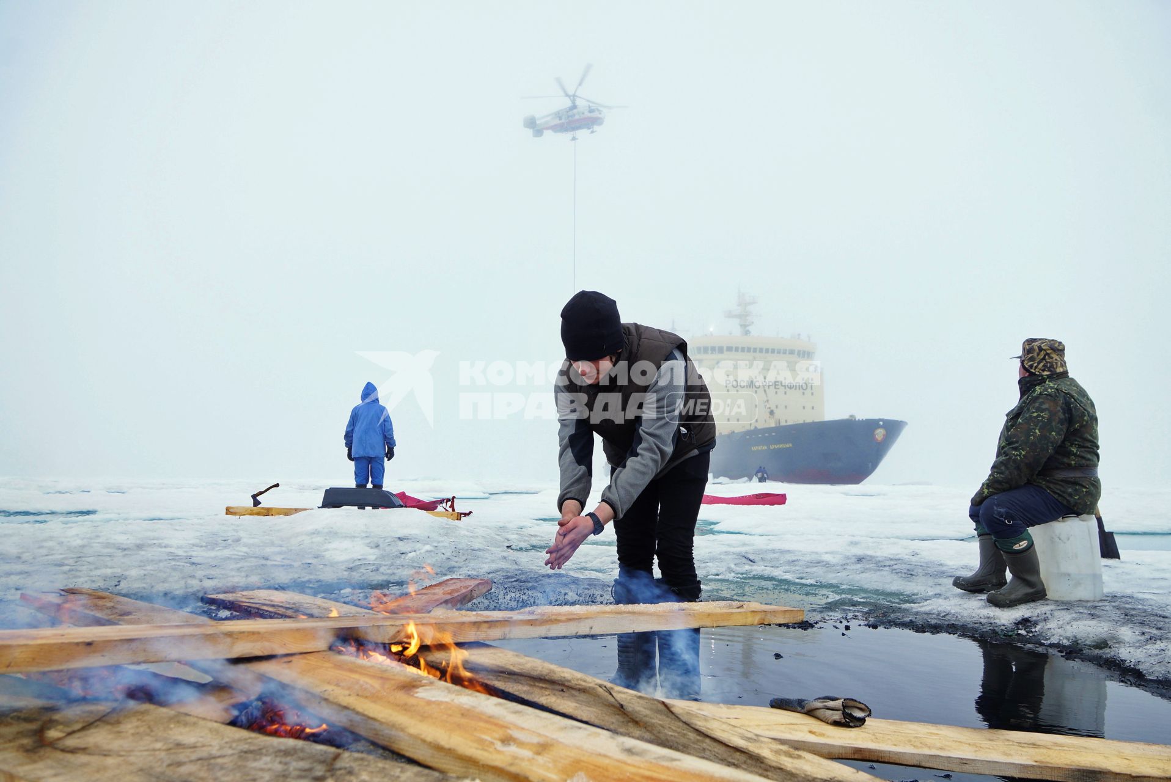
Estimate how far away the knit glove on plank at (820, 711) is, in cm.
182.7
